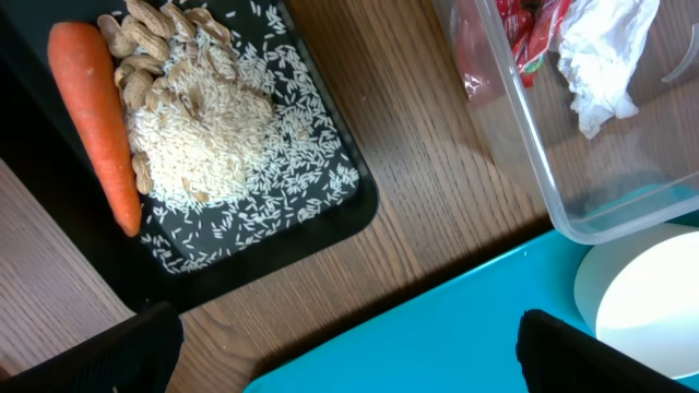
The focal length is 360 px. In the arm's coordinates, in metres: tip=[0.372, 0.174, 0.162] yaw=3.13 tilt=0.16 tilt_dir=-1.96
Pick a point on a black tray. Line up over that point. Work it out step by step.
Black tray: pixel (42, 152)
Where the gripper would land: (336, 174)
Error right in the image ≈ -0.188 m
Error up in the image ≈ 0.019 m
Image right, in the arm's axes = (cos(yaw), sin(yaw)) = (cos(3.13), sin(3.13)) = (-1.000, 0.012)
Image up, in the arm's axes = (-sin(yaw), cos(yaw)) = (-0.012, -1.000)
Move = error right * image right + error up * image up = -0.188 * (-1.000, 0.012) + 0.019 * (-0.012, -1.000) = (0.188, -0.021) m
Goal = tip + move = (0.372, 0.174) + (0.188, -0.021) = (0.560, 0.153) m
Length of the move = sqrt(0.188^2 + (-0.021)^2) = 0.189 m
Lined up before moving (within 0.02 m)? 0.189 >= 0.02, so no
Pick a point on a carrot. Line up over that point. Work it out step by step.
Carrot: pixel (81, 64)
Where the gripper would land: (336, 174)
Error right in the image ≈ -0.145 m
Error up in the image ≈ 0.071 m
Image right, in the arm's axes = (cos(yaw), sin(yaw)) = (cos(3.13), sin(3.13)) = (-1.000, 0.012)
Image up, in the arm's axes = (-sin(yaw), cos(yaw)) = (-0.012, -1.000)
Move = error right * image right + error up * image up = -0.145 * (-1.000, 0.012) + 0.071 * (-0.012, -1.000) = (0.144, -0.073) m
Goal = tip + move = (0.372, 0.174) + (0.144, -0.073) = (0.516, 0.101) m
Length of the move = sqrt(0.144^2 + (-0.073)^2) = 0.161 m
Lined up before moving (within 0.02 m)? 0.161 >= 0.02, so no
